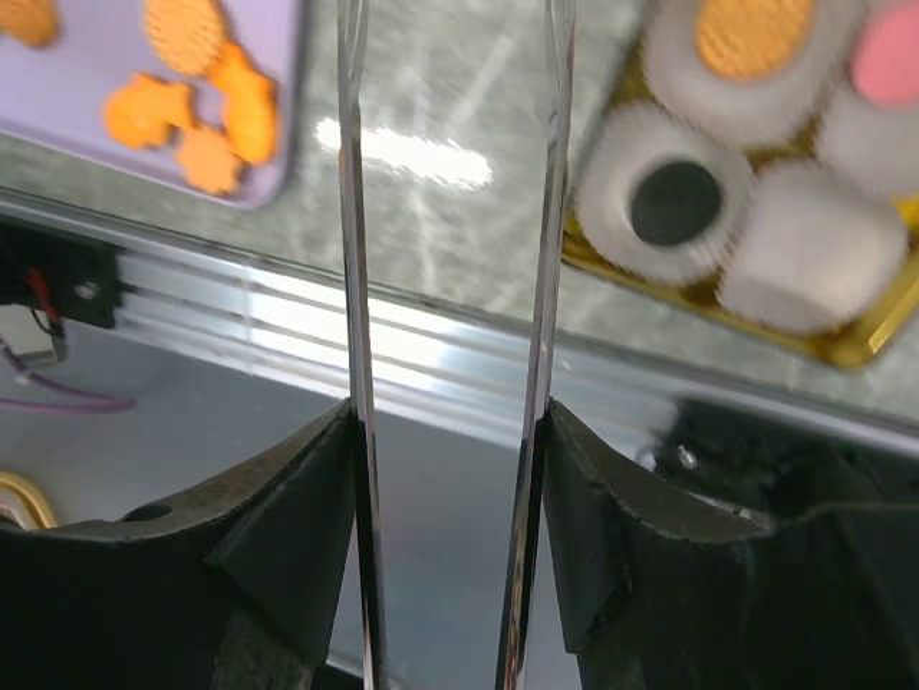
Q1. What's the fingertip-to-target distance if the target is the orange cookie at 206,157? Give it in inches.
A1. 10.9

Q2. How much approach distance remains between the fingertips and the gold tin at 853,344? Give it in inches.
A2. 4.1

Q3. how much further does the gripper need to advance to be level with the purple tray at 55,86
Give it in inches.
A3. 10.5

